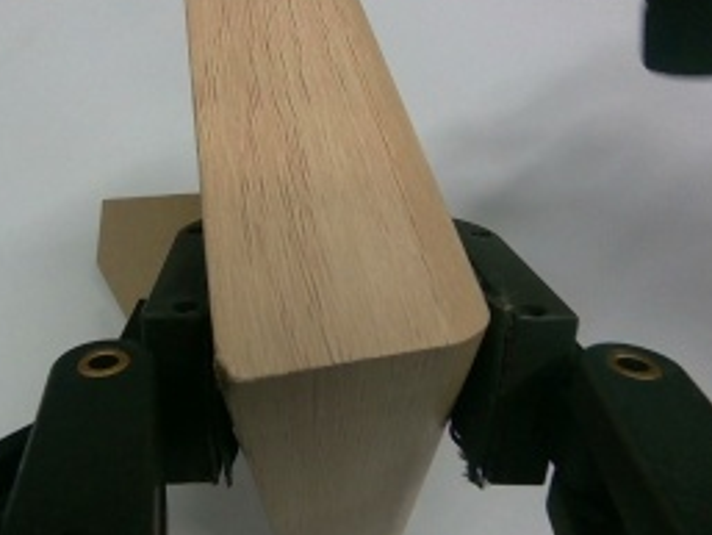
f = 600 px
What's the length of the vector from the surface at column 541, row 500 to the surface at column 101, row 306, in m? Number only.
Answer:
0.146
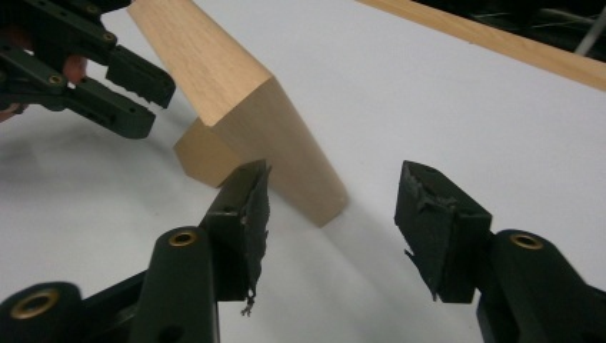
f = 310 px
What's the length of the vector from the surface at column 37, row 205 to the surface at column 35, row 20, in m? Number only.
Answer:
0.126
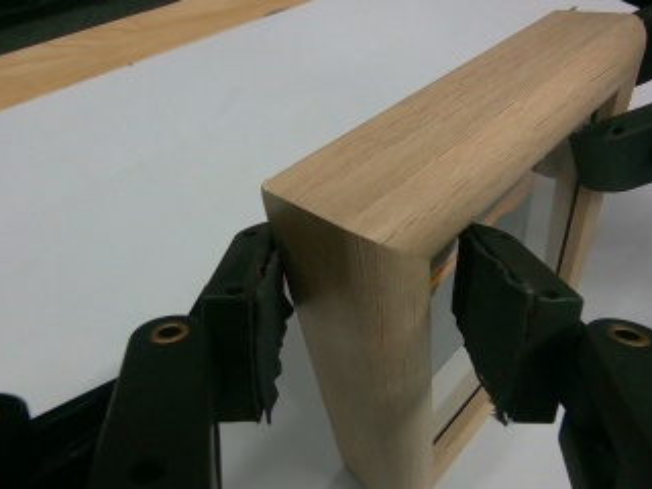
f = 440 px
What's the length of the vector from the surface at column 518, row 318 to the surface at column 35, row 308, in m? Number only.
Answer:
0.195
